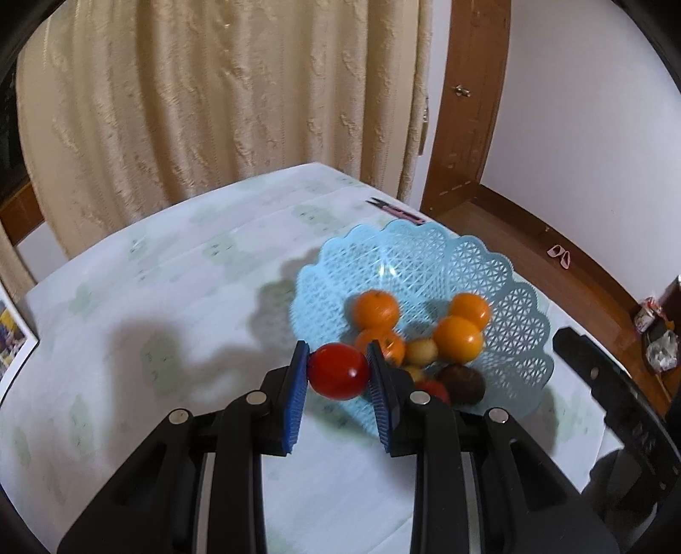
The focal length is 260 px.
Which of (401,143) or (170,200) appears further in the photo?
(401,143)

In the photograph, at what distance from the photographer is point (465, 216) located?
6.361 ft

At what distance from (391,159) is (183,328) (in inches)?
34.13

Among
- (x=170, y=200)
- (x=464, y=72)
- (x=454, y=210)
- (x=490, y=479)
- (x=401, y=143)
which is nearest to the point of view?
(x=490, y=479)

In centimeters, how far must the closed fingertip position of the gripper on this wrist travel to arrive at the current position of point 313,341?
4.9

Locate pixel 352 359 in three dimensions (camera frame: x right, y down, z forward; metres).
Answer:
(0.006, 0.034, 0.110)

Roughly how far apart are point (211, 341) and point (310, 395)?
4.07 inches

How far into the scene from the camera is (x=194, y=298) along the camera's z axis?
24.7cm

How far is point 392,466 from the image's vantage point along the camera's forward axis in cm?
14.7

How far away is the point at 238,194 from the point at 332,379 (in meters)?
0.380

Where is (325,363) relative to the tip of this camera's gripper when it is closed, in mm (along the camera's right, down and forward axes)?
(-5, 1, -22)

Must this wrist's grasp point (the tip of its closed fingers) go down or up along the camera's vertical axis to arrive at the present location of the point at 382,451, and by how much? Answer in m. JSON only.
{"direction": "down", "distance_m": 0.087}

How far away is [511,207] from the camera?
75.39 inches

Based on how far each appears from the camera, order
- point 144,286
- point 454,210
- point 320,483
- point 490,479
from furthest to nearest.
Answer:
point 454,210, point 144,286, point 320,483, point 490,479

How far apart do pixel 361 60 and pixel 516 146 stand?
73.36 inches

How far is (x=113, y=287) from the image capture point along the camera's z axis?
0.813ft

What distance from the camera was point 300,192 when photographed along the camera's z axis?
1.351ft

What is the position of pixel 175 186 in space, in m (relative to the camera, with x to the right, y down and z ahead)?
(-0.373, -0.216, 0.491)

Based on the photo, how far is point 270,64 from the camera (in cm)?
49.7

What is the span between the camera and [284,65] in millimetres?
516

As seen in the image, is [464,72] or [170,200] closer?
[170,200]

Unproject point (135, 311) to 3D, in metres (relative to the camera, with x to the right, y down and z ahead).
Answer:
(-0.226, 0.034, 0.227)

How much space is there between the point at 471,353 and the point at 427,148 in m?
1.369

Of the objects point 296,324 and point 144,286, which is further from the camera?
point 144,286

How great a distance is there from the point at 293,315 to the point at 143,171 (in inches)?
23.80

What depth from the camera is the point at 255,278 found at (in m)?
0.271

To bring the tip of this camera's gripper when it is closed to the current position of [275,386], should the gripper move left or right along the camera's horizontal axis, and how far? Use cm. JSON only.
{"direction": "left", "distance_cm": 2.2}
